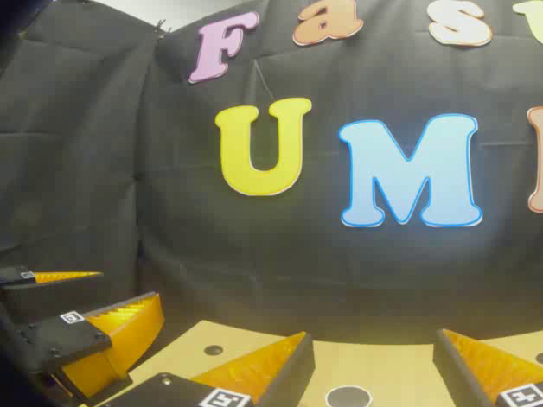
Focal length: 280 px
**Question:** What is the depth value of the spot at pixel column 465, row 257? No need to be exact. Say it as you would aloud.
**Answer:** Fifty-two centimetres.

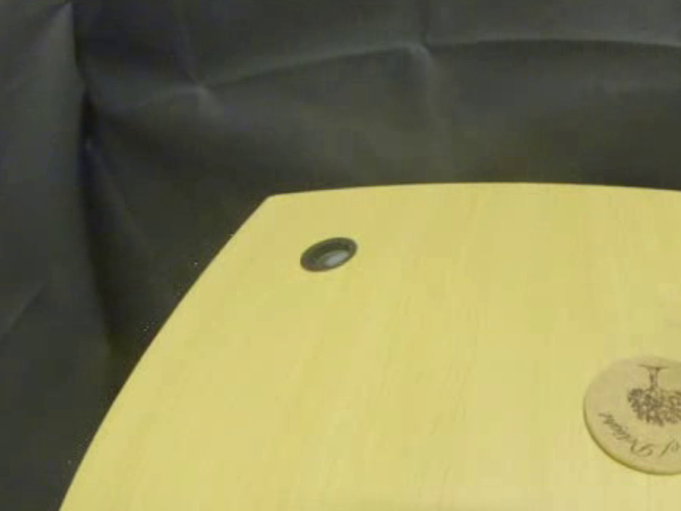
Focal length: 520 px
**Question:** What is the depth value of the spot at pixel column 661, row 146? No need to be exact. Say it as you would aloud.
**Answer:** Fifty centimetres.

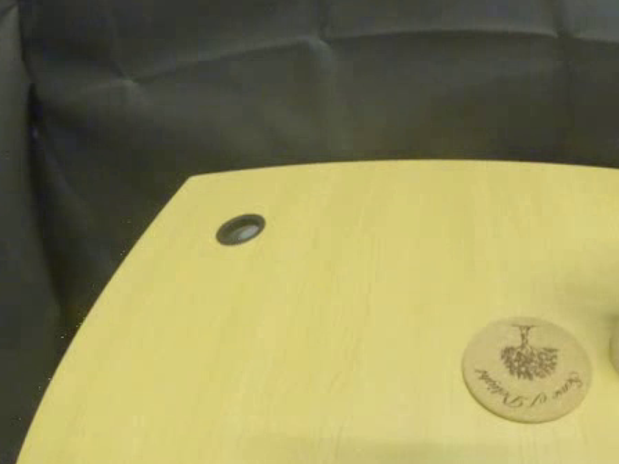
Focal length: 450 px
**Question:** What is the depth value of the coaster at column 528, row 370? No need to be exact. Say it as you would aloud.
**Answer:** Twenty-nine centimetres.

